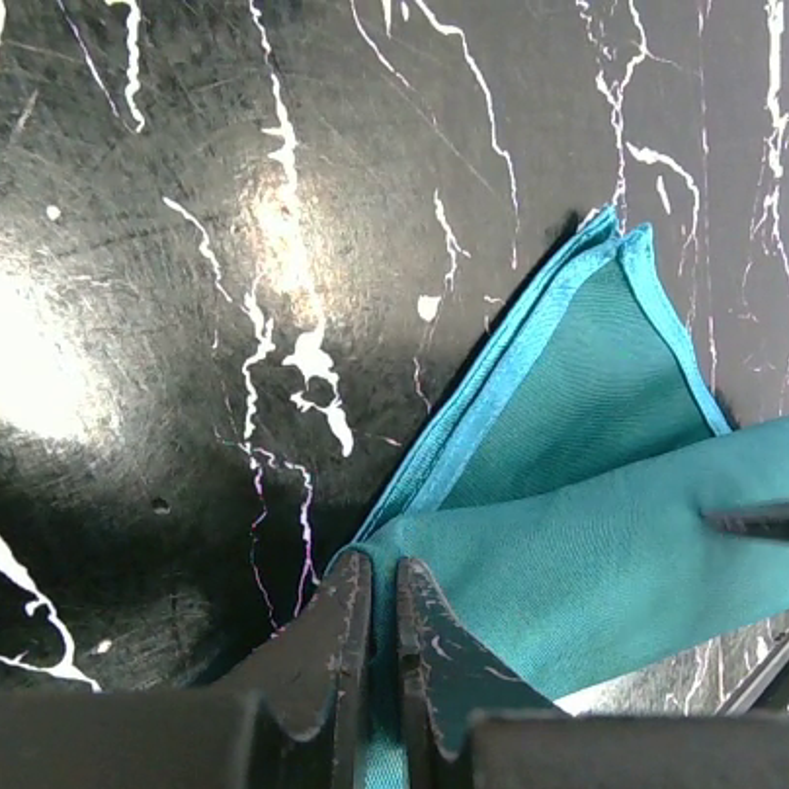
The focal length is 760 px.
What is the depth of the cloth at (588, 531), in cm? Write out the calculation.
Actual size ≈ 8.9 cm
Edge pixels: (498, 329), (647, 663)
Size in pixels = √((647 − 498)² + (663 − 329)²) = 366 px
Depth = focal length × actual size ÷ size in pixels = 760 × 8.9 ÷ 366 = 18.5 cm
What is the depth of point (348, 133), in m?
0.14
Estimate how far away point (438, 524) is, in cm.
16.3
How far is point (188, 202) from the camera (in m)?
0.12
